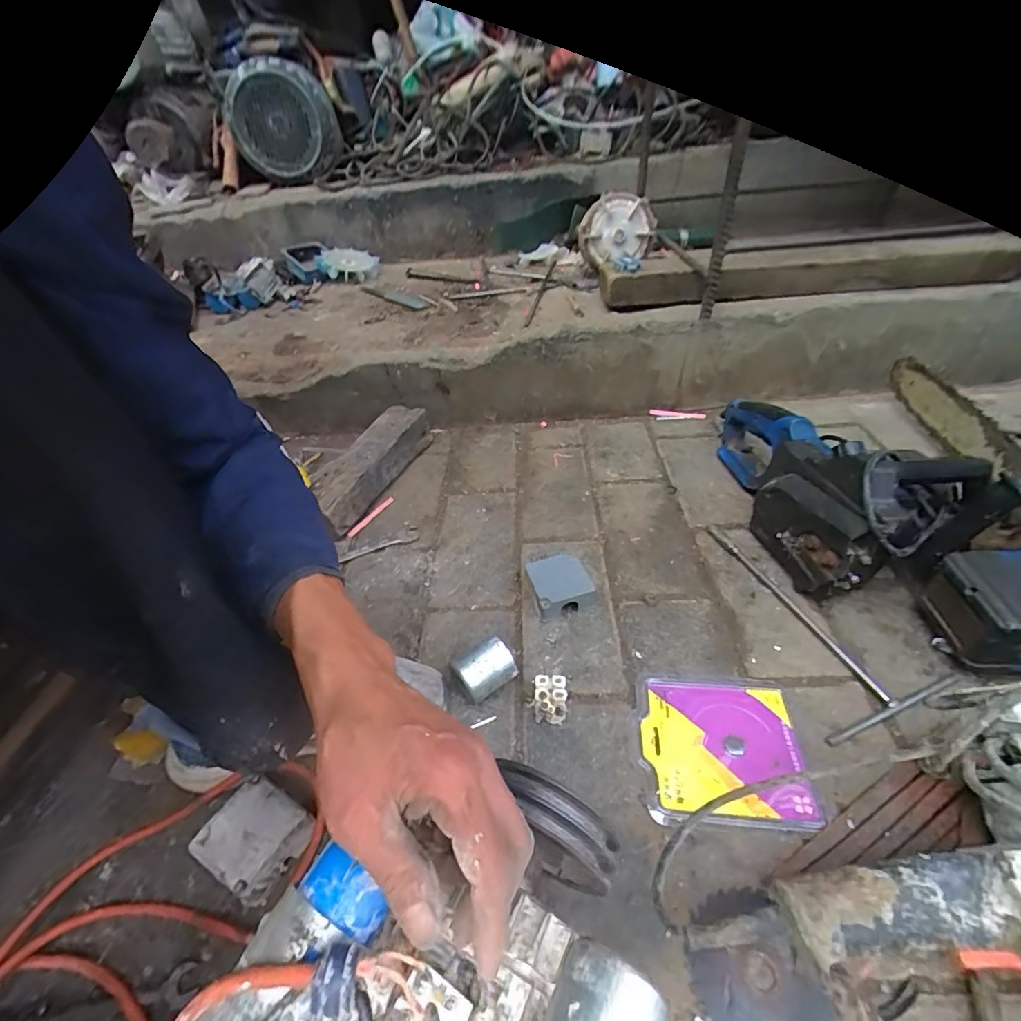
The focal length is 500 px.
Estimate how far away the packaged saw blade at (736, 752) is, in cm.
48.8
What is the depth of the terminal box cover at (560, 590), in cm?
62.7
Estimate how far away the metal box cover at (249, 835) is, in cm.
43.7
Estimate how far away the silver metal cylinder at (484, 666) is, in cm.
54.2
